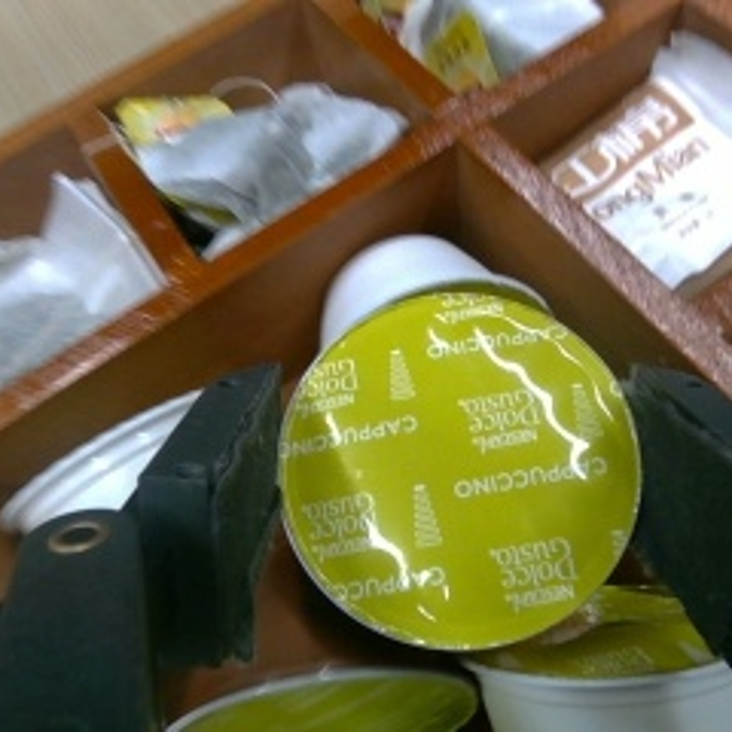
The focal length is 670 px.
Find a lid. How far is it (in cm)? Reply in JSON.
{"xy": [462, 459], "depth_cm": 8.6}
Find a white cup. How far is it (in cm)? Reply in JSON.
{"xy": [706, 696], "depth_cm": 9.0}
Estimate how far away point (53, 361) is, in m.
0.124
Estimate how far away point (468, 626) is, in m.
0.081
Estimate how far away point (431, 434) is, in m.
0.086
